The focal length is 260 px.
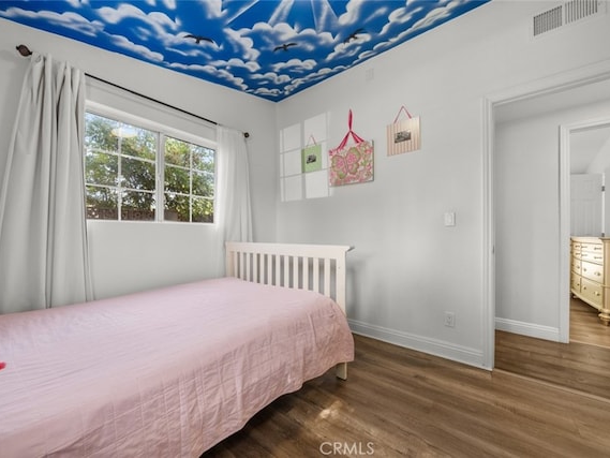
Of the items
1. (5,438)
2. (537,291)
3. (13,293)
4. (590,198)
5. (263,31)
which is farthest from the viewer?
(590,198)

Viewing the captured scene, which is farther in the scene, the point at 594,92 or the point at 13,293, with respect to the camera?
the point at 594,92

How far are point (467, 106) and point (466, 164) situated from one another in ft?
1.35

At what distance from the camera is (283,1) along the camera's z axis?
5.43ft

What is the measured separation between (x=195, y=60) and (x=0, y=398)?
2389 millimetres

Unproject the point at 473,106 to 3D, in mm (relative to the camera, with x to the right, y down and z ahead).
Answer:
(1187, -862, 1846)

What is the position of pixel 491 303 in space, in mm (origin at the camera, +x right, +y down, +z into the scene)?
(1281, 507, 1798)

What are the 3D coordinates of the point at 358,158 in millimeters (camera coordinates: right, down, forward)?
(489, -646, 2389)

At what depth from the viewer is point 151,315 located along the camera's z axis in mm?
1341

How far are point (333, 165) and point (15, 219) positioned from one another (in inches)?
90.3

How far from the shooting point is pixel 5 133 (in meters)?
1.61

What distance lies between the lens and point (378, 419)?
1.33 metres

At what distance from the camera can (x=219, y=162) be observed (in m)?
2.56

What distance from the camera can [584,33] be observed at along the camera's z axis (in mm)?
1505

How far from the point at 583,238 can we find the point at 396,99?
10.1ft

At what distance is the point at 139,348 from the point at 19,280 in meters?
1.25

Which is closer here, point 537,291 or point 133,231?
point 133,231

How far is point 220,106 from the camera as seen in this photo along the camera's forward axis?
263 centimetres

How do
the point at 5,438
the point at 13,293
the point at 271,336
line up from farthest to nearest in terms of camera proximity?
the point at 13,293 → the point at 271,336 → the point at 5,438

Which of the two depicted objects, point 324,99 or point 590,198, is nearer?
point 324,99

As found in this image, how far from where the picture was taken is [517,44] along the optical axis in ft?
5.57

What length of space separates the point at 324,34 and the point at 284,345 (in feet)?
7.00

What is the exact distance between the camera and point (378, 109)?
229 centimetres
